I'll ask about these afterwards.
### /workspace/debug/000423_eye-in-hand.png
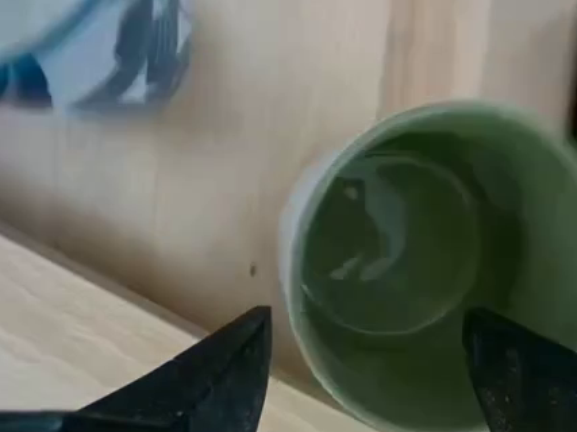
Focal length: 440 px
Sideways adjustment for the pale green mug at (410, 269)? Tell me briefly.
Estimate: 3.0 cm right.
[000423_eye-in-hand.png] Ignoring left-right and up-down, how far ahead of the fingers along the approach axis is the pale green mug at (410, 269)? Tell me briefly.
About 9.6 cm, forward only.
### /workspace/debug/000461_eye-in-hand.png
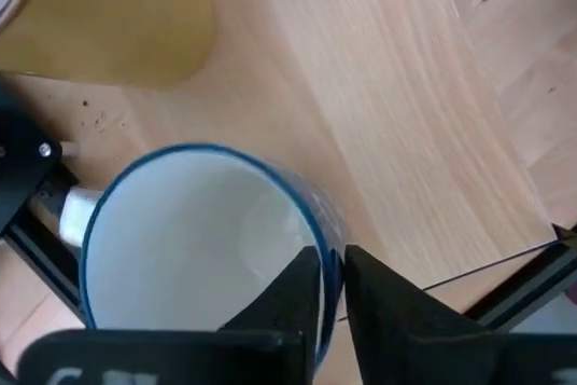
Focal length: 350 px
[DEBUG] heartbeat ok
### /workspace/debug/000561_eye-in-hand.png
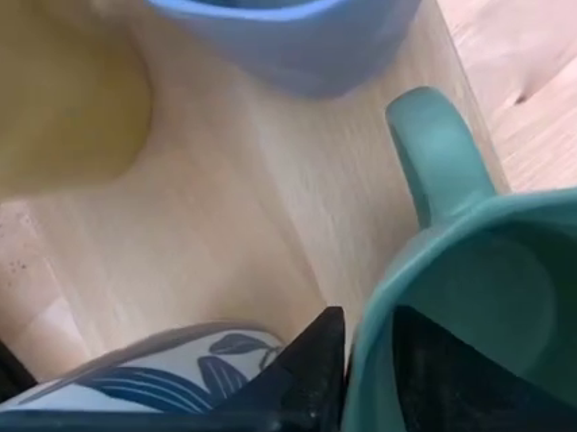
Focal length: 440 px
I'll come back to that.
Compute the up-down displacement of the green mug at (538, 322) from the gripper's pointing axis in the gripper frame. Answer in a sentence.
I'd say 2.7 cm down.
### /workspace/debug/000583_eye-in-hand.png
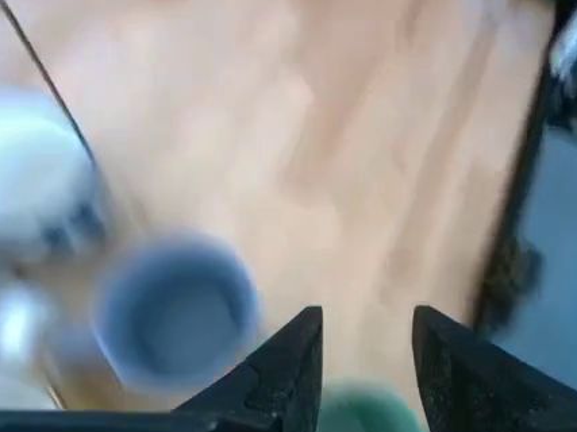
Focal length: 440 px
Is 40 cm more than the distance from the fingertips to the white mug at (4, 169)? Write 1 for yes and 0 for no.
1
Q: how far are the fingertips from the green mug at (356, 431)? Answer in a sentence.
Distance is 27.5 cm.
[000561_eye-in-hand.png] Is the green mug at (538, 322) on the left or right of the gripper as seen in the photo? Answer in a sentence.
It's right for the green mug at (538, 322).
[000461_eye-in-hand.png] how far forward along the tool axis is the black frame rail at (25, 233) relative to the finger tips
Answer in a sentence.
The black frame rail at (25, 233) is 17.0 cm ahead.
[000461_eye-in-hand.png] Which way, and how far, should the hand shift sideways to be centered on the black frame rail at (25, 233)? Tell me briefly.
24.4 cm left, approximately.
